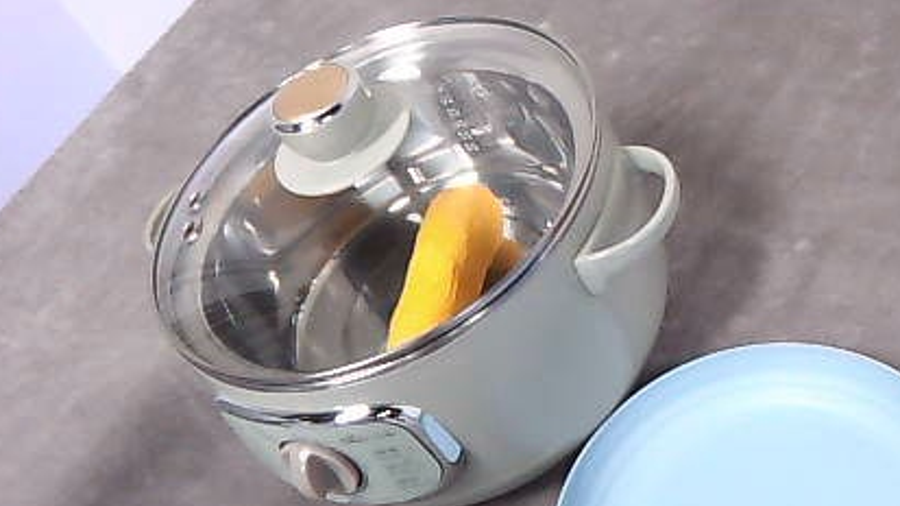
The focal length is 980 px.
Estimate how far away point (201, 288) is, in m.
0.50
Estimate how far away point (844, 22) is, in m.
0.64
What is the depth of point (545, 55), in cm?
49.9
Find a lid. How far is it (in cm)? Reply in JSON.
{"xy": [284, 245], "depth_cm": 54.7}
